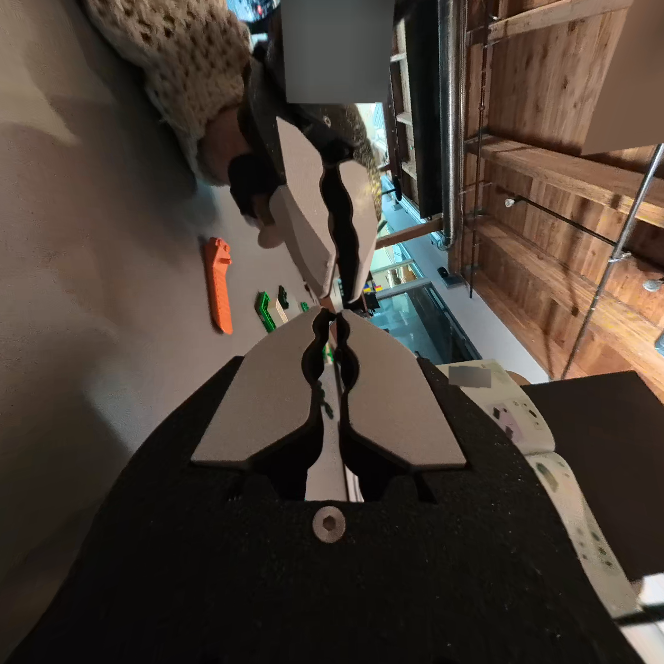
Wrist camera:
measured depth of the spot at (287, 338):
10.3 centimetres
measured depth of the spot at (228, 289):
22.0 centimetres
measured depth of the spot at (605, 243):
295.9 centimetres
measured depth of the spot at (621, 388):
54.0 centimetres
measured depth of the spot at (36, 434):
7.8 centimetres
measured depth of the spot at (64, 506):
8.0 centimetres
the spot at (287, 338) to the spot at (228, 289) straight line:
13.8 centimetres
